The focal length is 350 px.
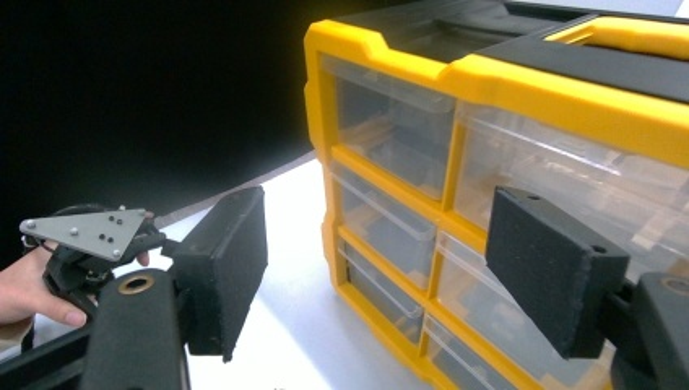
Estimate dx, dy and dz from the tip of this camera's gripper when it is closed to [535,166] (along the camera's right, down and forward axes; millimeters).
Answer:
(84, -20, 58)

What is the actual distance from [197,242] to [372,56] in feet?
0.590

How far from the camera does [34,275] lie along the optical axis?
0.318 meters

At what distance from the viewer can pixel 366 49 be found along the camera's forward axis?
0.218 m

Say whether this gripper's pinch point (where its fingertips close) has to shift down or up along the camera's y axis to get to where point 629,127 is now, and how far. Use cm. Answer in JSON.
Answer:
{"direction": "up", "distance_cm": 3.1}

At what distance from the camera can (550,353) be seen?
21.3cm

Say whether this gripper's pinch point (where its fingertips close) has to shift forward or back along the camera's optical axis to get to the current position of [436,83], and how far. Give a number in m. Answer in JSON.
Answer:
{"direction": "forward", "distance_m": 0.071}

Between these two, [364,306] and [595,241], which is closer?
[595,241]

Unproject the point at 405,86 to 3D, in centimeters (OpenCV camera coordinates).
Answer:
(3.6, -6.2, 20.4)

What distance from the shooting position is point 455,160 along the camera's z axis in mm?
208

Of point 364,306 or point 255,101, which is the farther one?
point 255,101

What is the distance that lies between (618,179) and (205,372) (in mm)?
400

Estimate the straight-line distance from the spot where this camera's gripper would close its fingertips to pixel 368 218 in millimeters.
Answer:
210

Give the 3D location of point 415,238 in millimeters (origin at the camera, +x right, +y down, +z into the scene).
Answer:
(55, 34, 273)

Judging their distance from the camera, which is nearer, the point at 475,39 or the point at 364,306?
the point at 475,39

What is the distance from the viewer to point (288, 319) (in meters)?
0.420

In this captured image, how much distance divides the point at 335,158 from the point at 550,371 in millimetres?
218

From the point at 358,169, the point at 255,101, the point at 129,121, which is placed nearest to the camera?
the point at 358,169

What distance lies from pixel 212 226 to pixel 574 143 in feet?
0.485

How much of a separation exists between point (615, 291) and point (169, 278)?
0.085 m

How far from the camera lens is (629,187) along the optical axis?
139mm

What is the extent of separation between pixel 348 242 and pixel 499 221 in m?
0.279

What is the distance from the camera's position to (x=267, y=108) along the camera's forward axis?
2.050 ft

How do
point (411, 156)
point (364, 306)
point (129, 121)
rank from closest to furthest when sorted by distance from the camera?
point (411, 156), point (364, 306), point (129, 121)

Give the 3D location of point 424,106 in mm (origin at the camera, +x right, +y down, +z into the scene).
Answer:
(45, -49, 197)

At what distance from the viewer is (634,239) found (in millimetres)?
148

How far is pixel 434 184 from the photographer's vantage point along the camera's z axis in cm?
23.4
